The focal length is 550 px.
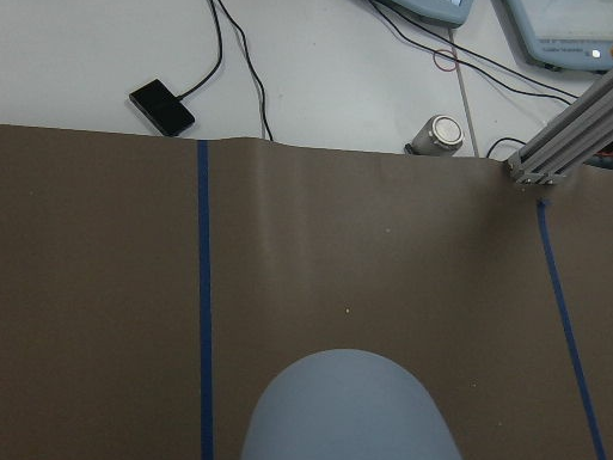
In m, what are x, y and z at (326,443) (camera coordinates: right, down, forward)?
(0.004, 0.045, 0.115)

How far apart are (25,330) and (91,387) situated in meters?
0.076

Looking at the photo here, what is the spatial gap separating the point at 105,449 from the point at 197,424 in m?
0.076

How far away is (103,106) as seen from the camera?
26.13 inches

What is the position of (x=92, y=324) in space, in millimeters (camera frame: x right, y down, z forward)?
(-188, 83, 490)

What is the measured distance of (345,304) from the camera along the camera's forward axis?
0.545m

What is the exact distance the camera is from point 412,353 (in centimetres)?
54.7

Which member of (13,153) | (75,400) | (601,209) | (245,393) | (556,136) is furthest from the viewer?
(601,209)

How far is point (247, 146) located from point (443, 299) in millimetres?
263

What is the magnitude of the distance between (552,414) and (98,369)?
0.450 meters

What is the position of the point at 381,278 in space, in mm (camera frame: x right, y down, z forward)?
(77, 50, 567)

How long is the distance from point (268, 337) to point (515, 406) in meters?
0.264

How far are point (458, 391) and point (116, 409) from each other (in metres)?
0.320

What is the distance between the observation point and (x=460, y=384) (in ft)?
1.795

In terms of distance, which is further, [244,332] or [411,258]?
[411,258]

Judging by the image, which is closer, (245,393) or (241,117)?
(245,393)

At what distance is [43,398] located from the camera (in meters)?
0.458

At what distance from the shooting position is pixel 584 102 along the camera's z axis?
55.1 centimetres

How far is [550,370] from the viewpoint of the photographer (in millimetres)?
587

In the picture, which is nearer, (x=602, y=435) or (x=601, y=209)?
(x=602, y=435)

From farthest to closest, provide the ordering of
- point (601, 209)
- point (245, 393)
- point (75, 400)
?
point (601, 209), point (245, 393), point (75, 400)

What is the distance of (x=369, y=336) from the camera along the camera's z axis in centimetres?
54.0

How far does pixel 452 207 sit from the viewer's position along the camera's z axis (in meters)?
0.631
